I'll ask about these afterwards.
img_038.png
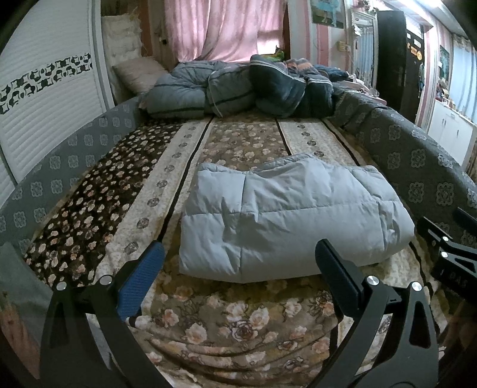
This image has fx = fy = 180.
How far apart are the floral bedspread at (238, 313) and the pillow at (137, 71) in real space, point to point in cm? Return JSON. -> {"value_cm": 190}
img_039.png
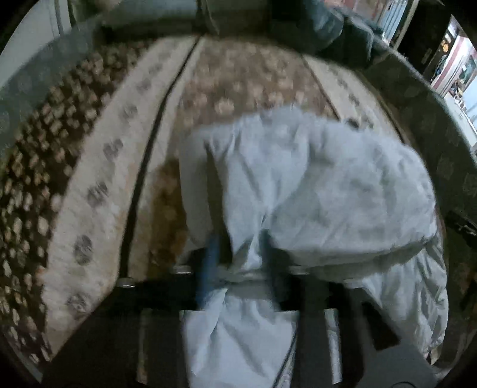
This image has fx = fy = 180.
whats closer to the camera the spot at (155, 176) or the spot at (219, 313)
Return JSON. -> {"value": "spot at (219, 313)"}
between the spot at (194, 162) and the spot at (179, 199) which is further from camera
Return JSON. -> {"value": "spot at (179, 199)"}
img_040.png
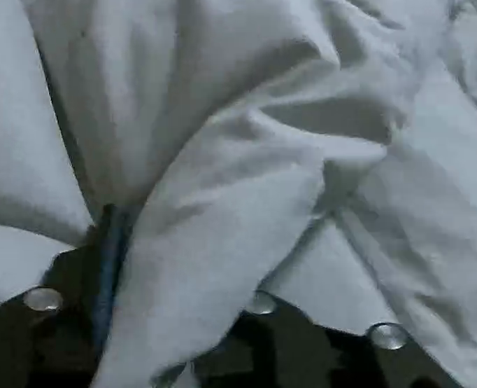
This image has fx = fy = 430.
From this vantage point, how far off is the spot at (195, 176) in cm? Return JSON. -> {"value_cm": 11}
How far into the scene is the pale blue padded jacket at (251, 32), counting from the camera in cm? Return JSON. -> {"value_cm": 13}
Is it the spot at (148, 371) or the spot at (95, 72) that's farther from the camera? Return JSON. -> {"value": "spot at (95, 72)"}
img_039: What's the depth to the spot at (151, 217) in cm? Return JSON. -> {"value_cm": 26}
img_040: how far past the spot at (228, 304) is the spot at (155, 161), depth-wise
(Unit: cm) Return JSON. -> {"value_cm": 4}
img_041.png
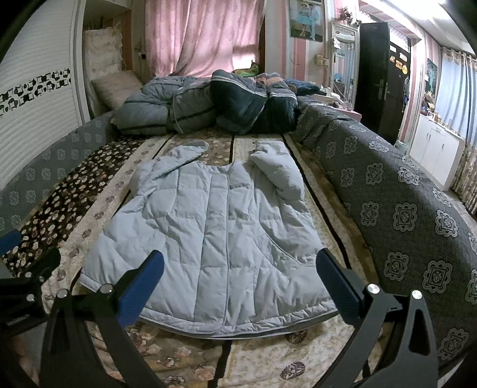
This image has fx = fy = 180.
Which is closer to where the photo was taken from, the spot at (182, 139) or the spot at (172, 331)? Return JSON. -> {"value": "spot at (172, 331)"}
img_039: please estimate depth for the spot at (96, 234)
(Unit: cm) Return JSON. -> {"value_cm": 23}
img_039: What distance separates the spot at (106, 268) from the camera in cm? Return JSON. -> {"value_cm": 21}
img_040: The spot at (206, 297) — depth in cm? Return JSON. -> {"value_cm": 9}
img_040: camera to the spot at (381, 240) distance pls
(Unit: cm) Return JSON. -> {"value_cm": 16}
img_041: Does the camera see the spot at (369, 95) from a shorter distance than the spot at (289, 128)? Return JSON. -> {"value": false}
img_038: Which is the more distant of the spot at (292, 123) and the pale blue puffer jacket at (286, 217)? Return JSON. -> {"value": "spot at (292, 123)"}
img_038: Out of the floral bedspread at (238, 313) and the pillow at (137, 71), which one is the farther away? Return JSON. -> {"value": "pillow"}
